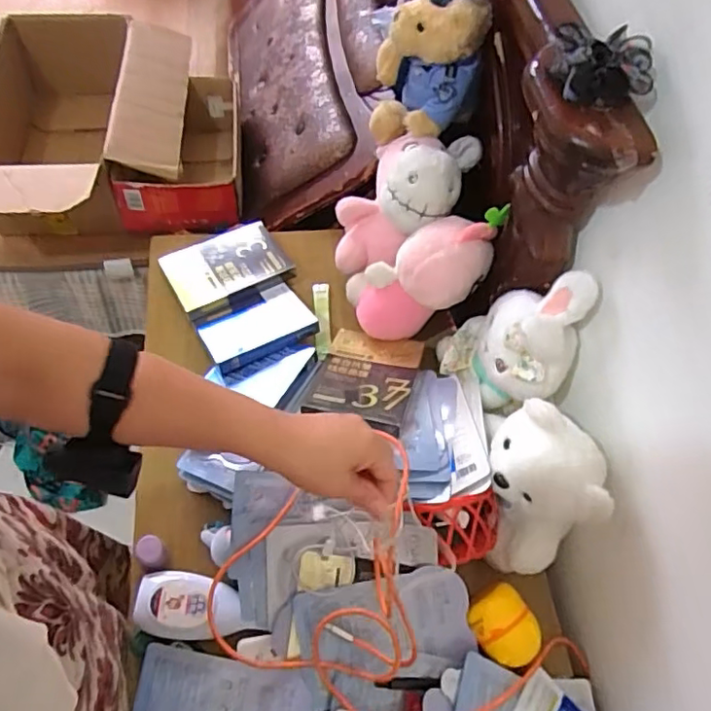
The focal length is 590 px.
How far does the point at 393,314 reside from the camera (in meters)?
0.826

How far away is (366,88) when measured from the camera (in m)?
0.968

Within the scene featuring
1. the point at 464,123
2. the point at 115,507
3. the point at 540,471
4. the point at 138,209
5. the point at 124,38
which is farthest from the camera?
the point at 115,507

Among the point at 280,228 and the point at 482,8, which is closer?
the point at 482,8

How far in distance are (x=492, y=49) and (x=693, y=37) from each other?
1.046ft

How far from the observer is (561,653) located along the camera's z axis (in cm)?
72.0

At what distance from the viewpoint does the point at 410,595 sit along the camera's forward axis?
0.657m

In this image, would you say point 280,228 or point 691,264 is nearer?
point 691,264

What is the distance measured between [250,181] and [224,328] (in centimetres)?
37.9

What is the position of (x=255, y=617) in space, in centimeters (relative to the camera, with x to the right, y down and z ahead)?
(-11.4, 29.0, 66.3)

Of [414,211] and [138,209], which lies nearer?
[414,211]

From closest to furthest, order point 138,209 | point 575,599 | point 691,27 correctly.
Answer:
point 691,27 < point 575,599 < point 138,209

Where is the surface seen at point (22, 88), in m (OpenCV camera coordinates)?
(-0.707, -0.567, 1.154)

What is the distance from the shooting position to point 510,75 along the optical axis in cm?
79.0

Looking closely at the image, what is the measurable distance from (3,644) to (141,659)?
45.5 cm

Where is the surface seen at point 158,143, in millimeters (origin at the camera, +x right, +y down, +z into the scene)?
(-336, -361, 953)

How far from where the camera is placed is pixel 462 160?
0.847 meters

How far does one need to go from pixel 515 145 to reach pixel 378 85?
9.94 inches

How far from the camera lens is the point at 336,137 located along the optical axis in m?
0.950

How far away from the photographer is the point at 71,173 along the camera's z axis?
86.1 cm

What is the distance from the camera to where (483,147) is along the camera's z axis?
2.802 ft

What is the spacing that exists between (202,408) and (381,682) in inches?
15.08

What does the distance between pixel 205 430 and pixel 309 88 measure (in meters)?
0.782
